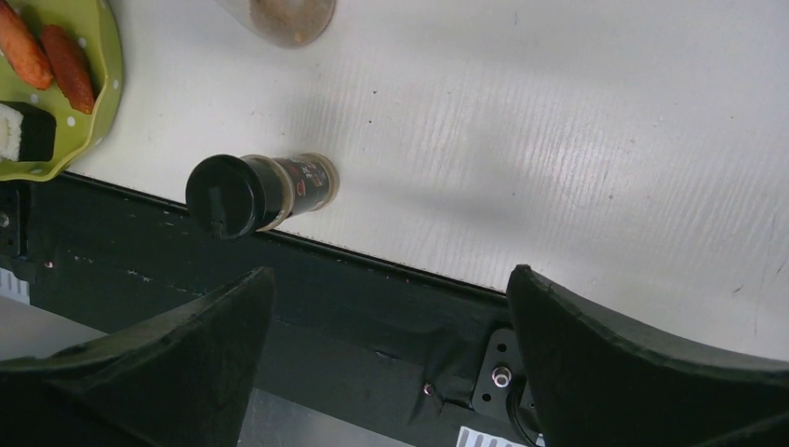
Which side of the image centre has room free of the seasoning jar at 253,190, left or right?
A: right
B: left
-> A
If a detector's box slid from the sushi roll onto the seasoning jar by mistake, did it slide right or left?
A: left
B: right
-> B
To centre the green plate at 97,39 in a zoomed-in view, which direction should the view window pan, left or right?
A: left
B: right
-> A
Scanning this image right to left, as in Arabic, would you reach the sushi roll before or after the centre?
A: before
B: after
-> B
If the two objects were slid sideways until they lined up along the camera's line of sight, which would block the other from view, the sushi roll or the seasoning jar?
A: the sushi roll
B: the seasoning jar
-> B
